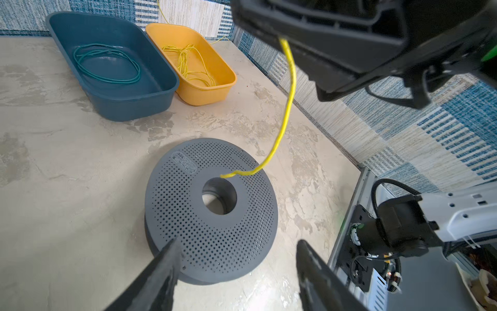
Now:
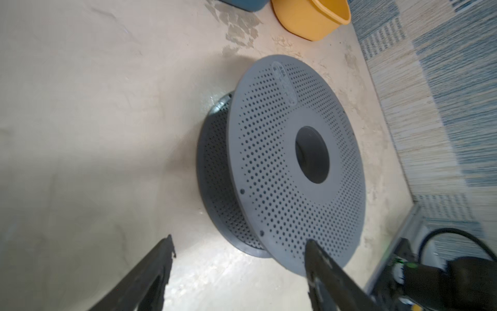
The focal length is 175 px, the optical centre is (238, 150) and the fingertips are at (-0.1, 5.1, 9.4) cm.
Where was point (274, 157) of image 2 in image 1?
[185, 215]
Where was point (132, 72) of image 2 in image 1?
[85, 203]
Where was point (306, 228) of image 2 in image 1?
[221, 249]
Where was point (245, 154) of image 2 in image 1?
[164, 228]
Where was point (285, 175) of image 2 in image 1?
[196, 222]
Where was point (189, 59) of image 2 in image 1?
[124, 171]
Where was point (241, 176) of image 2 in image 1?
[164, 243]
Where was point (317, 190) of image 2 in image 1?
[227, 218]
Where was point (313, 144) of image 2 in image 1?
[225, 185]
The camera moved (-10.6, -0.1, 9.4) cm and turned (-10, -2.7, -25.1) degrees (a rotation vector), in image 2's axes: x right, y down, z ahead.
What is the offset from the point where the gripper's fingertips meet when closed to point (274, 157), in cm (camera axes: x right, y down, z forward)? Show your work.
Match in image 1: (185, 215)
Lens distortion: small
Without the rotation = (185, 215) rotated by (10, 2.7, 25.1) degrees = (180, 157)
Parallax in x = 180 - 274 = -94 px
Pixels from centre = 180 - 238 = -58 px
Depth = (focal length * move right - pixels from centre * move ahead) / parallax = (175 * (-10.6) - (-58) * 9.4) / (-94) = (-1855 - (-545.2)) / (-94) = -1309.8 / (-94) = 13.9 cm
Right of the camera = (x - centre x) * depth / focal length = (274 - 238) * 13.9 / 175 = 2.9 cm
Down from the camera = (y - centre y) * depth / focal length = (157 - 150) * 13.9 / 175 = 0.6 cm
Offset = (right, down, depth) - fingertips = (2.9, 0.6, 13.9) - (-0.1, 5.1, 9.4) = (3.0, -4.5, 4.5) cm
Between the fingers? no
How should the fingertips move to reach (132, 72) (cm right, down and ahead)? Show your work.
Match in image 1: (85, 203)
Lens distortion: small
Without the rotation = (85, 203) rotated by (10, 2.7, 25.1) degrees = (98, 106)
Parallax in x = 98 - 132 = -34 px
Pixels from centre = 98 - 238 = -140 px
Depth = (focal length * move right - pixels from centre * move ahead) / parallax = (175 * (-10.6) - (-140) * 9.4) / (-34) = (-1855 - (-1316)) / (-34) = -539 / (-34) = 15.9 cm
Right of the camera: about -9.6 cm
Down from the camera: about -6.6 cm
Offset = (right, down, depth) - fingertips = (-9.6, -6.6, 15.9) - (-0.1, 5.1, 9.4) = (-9.5, -11.7, 6.5) cm
Between the fingers? no
